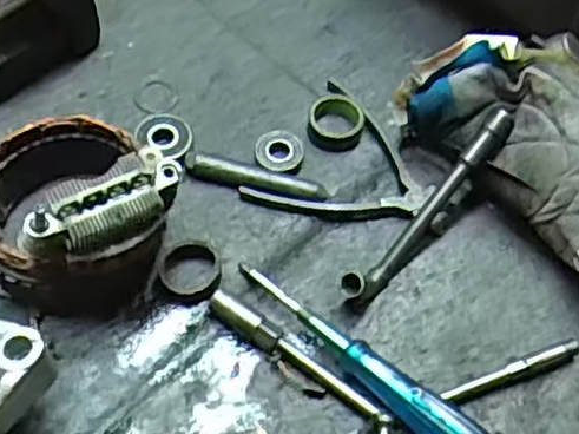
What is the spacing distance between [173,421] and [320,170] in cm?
20.5

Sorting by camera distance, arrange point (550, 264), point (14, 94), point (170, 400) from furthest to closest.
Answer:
point (14, 94)
point (550, 264)
point (170, 400)

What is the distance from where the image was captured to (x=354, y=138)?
22.98 inches

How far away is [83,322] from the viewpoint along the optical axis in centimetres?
50.7

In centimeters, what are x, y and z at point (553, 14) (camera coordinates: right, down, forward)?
(18.6, -14.2, 54.8)

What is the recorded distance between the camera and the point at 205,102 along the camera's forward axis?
60.6 cm

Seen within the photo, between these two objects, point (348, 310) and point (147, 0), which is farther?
point (147, 0)

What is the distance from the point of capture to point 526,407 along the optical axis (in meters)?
0.490

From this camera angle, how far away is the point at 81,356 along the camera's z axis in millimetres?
496

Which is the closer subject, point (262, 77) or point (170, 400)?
point (170, 400)

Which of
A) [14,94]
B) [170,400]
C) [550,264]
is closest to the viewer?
[170,400]

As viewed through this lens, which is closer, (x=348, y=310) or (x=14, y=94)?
(x=348, y=310)

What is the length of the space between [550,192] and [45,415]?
34.4cm

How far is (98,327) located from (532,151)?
0.994 feet

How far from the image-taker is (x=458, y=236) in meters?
0.550

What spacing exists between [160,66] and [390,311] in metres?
0.265

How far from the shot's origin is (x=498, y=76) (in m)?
0.523

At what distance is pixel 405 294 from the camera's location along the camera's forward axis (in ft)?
1.729

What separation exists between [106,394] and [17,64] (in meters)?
0.255

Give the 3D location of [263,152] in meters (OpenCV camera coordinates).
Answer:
(-0.019, -0.046, 0.569)

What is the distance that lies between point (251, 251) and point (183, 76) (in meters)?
0.165

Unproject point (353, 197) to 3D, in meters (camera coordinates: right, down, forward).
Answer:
(0.046, -0.014, 0.569)

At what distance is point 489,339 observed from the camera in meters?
0.513
